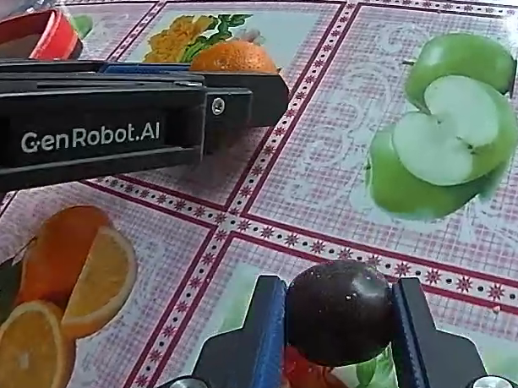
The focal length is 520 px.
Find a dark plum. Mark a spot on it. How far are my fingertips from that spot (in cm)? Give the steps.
Where the fingertips would meet: pixel (337, 301), depth ≈ 12.9 cm
Dark plum: pixel (340, 322), depth ≈ 11.2 cm
Ahead = object depth − fingertip depth = 11.2 − 12.9 = -1.7 cm
Right of the fingertips ≈ 0.1 cm
Down from the fingertips ≈ 0.0 cm
Distance = √(ahead² + right² + down²) = √((-1.7)² + 0.1² + 0.0²) = 1.7 cm
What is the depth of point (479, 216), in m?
0.156
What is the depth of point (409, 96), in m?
0.193
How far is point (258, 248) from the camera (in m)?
0.168
